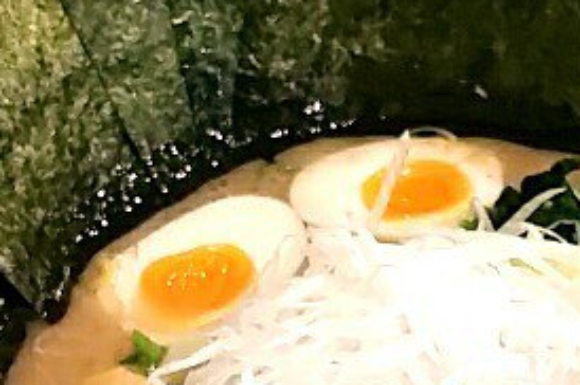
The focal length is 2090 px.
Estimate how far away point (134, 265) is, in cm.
48.4
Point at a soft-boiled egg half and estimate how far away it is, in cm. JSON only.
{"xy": [399, 185], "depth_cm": 49.3}
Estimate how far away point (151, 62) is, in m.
0.490
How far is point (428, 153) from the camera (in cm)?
50.3
